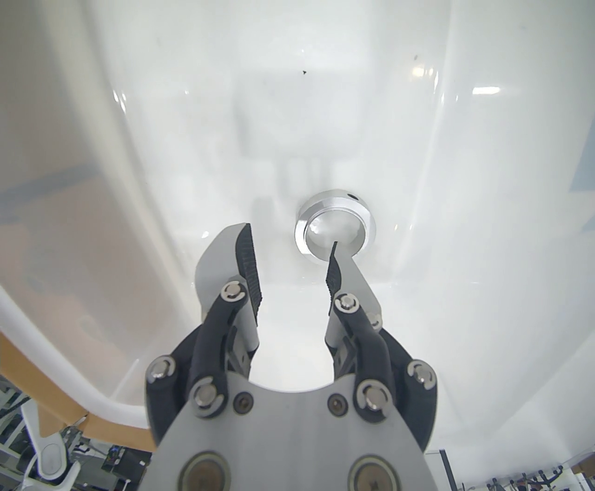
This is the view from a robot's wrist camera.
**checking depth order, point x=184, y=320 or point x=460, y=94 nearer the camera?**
point x=460, y=94

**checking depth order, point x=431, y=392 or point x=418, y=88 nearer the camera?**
point x=431, y=392

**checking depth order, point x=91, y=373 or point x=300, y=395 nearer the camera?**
point x=300, y=395

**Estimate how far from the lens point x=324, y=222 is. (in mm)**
141

